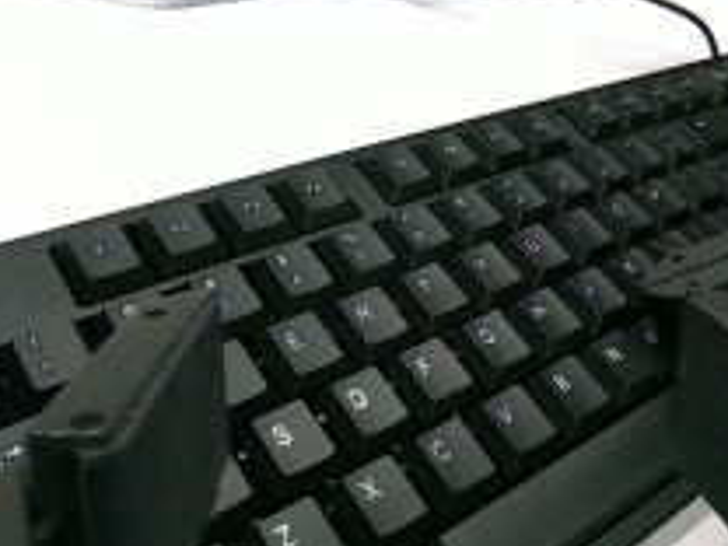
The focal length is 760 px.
[request] Out of the spot at pixel [285, 453] and the spot at pixel [470, 155], which one is the farther away? Answer in a sentence.
[reply] I think the spot at pixel [470, 155].
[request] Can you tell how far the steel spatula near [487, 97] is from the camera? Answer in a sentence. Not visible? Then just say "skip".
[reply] skip
